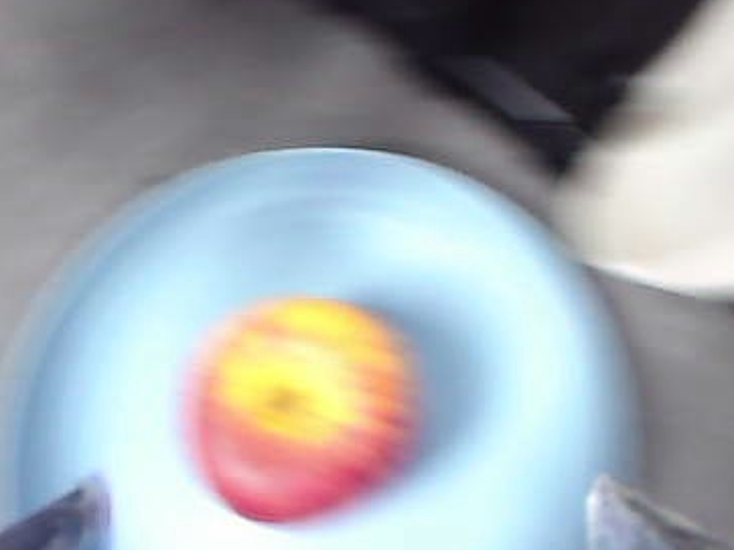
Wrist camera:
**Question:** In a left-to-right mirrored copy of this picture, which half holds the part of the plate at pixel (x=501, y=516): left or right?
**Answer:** Left.

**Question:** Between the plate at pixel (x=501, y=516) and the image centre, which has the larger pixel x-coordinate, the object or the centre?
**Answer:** The object.

